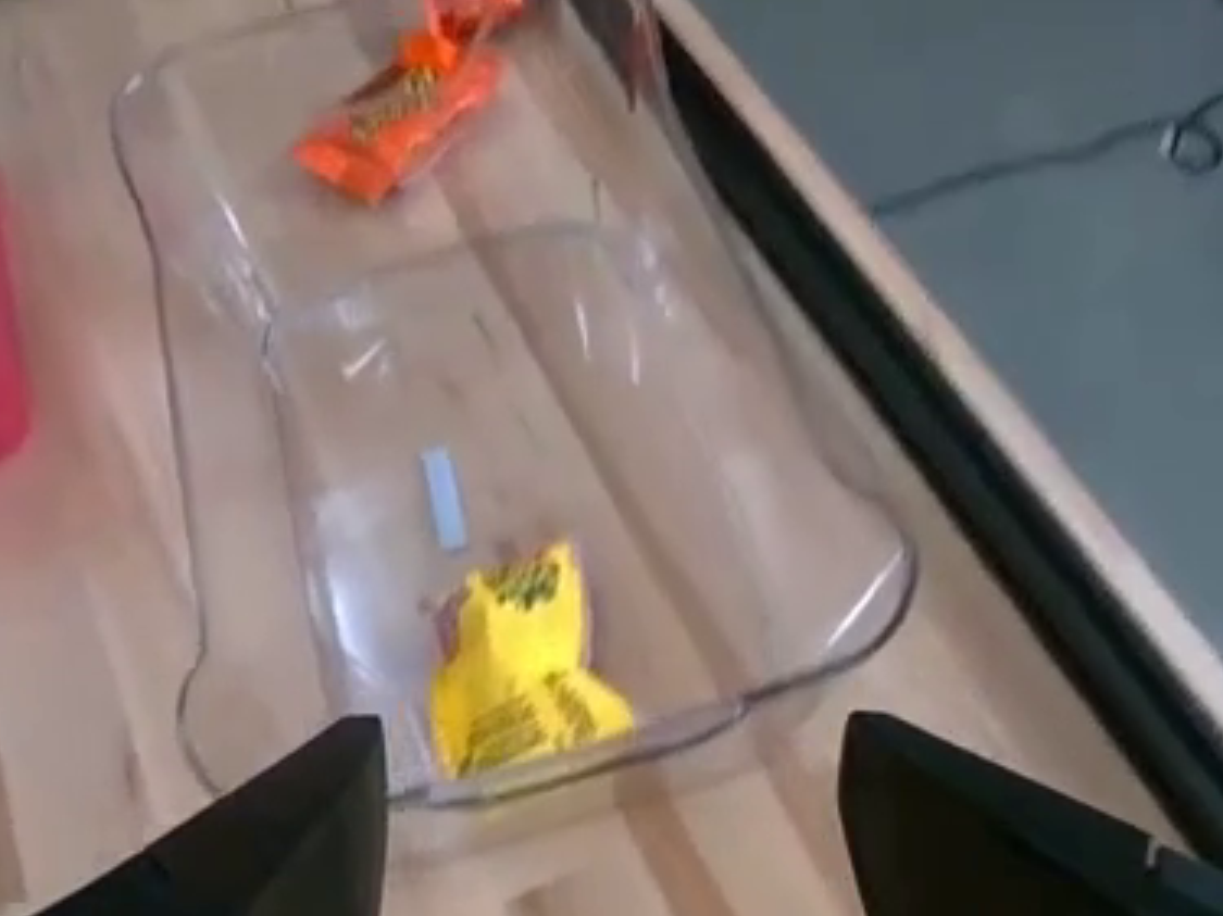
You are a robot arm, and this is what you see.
[request] width of the yellow candy packet at pixel 520,695 more than 2cm?
[reply] Yes.
[request] Relative to the orange packet at pixel 373,141, how far left/right, up/down and forward/back is the yellow candy packet at pixel 520,695, using the camera's directions?
[reply] Right by 6.1cm / down by 21.3cm / back by 12.4cm.
